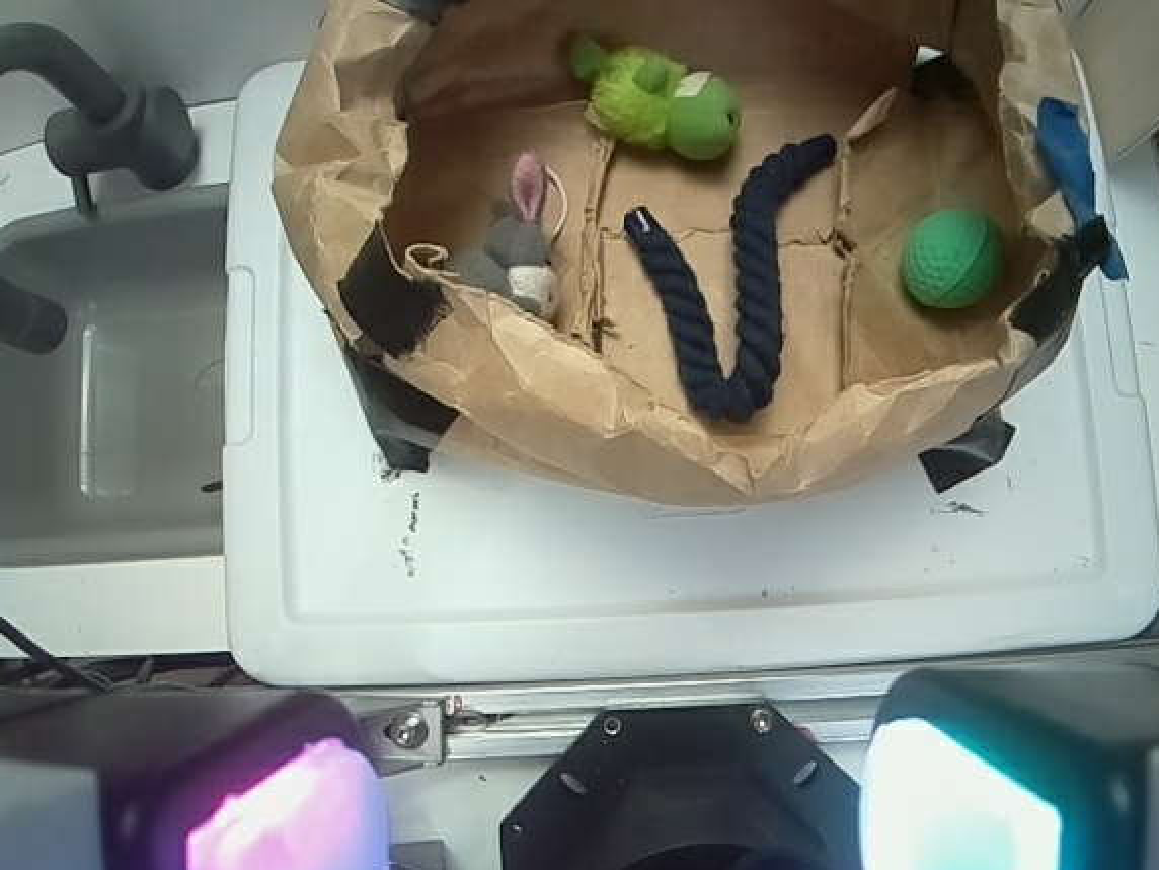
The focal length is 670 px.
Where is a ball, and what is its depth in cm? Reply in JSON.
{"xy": [955, 256], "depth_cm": 25.5}
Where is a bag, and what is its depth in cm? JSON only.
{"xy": [594, 416], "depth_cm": 16.8}
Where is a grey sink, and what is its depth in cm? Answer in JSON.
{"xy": [106, 406], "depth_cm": 32.3}
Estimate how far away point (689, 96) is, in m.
0.263
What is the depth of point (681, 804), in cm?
22.7
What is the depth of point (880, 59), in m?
0.285
